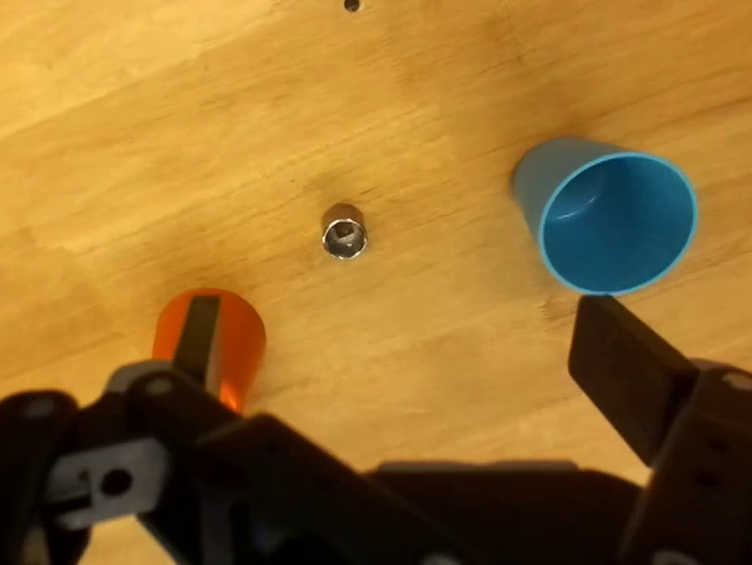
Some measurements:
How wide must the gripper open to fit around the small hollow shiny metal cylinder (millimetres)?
27 mm.
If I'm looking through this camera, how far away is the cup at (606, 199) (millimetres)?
386 mm.
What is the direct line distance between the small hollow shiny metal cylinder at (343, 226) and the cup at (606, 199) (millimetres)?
155 mm.
